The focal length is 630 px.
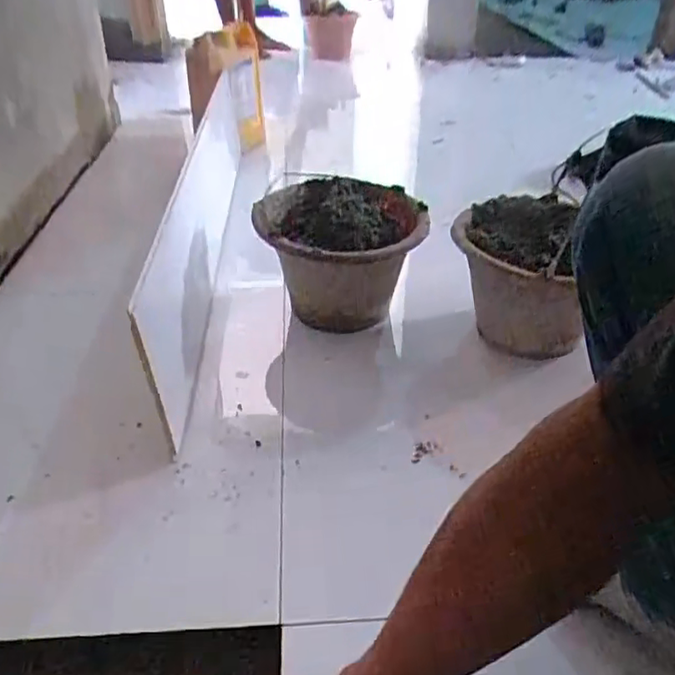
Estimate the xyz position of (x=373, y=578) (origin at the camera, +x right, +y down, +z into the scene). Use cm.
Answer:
(4.1, 27.5, 72.0)

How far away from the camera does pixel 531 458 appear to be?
0.366 meters

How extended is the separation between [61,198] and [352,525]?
1497mm

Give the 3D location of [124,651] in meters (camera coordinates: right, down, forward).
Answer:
(-0.195, 0.286, 0.576)

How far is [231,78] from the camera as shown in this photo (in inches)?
66.72

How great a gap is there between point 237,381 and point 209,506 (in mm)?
511

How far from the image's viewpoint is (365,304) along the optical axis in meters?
0.963

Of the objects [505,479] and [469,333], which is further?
[469,333]

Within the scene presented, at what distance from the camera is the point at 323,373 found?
3.348ft

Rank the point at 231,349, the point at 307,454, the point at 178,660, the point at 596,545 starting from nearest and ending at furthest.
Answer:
the point at 596,545, the point at 178,660, the point at 307,454, the point at 231,349

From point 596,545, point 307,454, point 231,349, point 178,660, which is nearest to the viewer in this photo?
point 596,545

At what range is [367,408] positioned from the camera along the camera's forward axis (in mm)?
1071

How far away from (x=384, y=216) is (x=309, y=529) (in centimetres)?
51.7

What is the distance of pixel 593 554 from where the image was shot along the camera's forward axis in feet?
1.203

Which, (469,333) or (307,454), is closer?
(307,454)

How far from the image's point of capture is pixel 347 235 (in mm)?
984

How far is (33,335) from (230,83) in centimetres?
88.9

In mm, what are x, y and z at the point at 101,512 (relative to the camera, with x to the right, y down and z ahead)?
(-262, 194, 699)

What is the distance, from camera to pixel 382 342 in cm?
101.9

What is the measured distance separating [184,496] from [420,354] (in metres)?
0.493

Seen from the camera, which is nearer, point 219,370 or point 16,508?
point 16,508

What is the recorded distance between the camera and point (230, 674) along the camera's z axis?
567 mm

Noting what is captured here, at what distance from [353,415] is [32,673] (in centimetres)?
60.7
